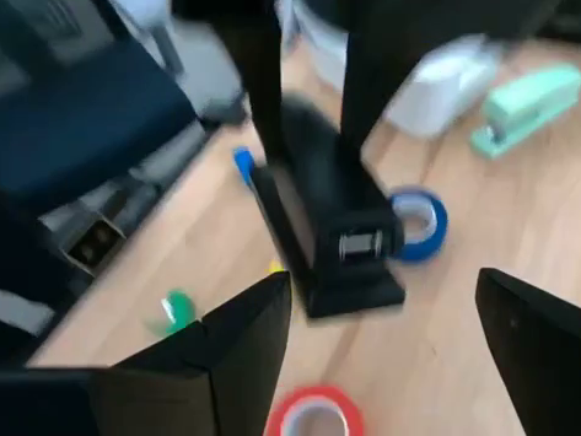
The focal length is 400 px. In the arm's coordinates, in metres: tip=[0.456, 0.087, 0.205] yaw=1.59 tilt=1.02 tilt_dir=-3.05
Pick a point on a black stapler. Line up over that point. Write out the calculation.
Black stapler: pixel (333, 221)
Spot straight below the gripper: (398, 424)
Gap right in the picture ~ -0.015 m
Gap up in the picture ~ 0.022 m
Picture right, in the arm's axes = (cos(yaw), sin(yaw)) = (cos(1.59), sin(1.59)) = (-0.019, 1.000)
Picture up, in the arm's axes = (-sin(yaw), cos(yaw)) = (-1.000, -0.019)
Move = gap right * picture right + gap up * picture up = -0.015 * (-0.019, 1.000) + 0.022 * (-1.000, -0.019) = (-0.022, -0.015) m
New position = tip + move = (0.456, 0.087) + (-0.022, -0.015) = (0.434, 0.072) m
Length of the move = sqrt((-0.022)**2 + (-0.015)**2) = 0.027 m
Lined up already (within 0.02 m)? 0.027 >= 0.02, so no
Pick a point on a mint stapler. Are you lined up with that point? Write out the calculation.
Mint stapler: pixel (530, 102)
Spot straight below the gripper: (398, 424)
Gap right in the picture ~ 0.135 m
Gap up in the picture ~ 0.238 m
Picture right, in the arm's axes = (cos(yaw), sin(yaw)) = (cos(1.59), sin(1.59)) = (-0.019, 1.000)
Picture up, in the arm's axes = (-sin(yaw), cos(yaw)) = (-1.000, -0.019)
Move = gap right * picture right + gap up * picture up = 0.135 * (-0.019, 1.000) + 0.238 * (-1.000, -0.019) = (-0.241, 0.130) m
New position = tip + move = (0.456, 0.087) + (-0.241, 0.130) = (0.215, 0.217) m
Length of the move = sqrt((-0.241)**2 + 0.130**2) = 0.274 m
Lined up (within 0.02 m)? 0.274 >= 0.02, so no
